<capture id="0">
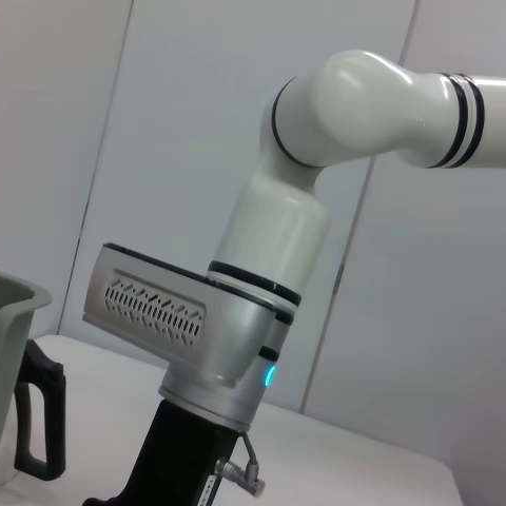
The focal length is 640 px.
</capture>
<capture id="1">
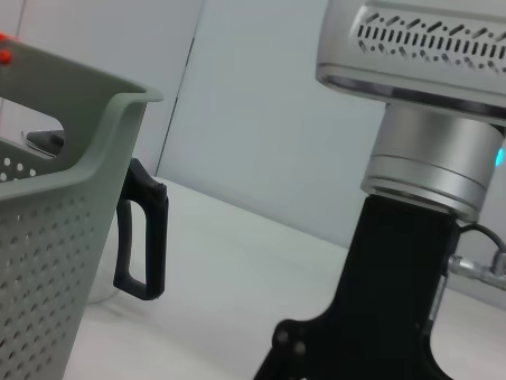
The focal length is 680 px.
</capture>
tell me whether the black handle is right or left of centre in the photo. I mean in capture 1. Left.
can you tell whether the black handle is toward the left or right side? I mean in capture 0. Left.
